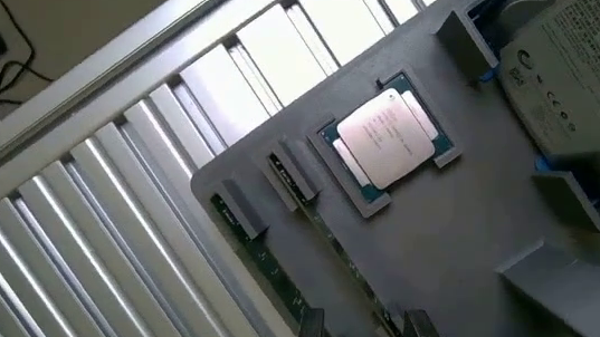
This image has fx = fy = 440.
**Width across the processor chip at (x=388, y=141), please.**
Looks like 3.8 cm.

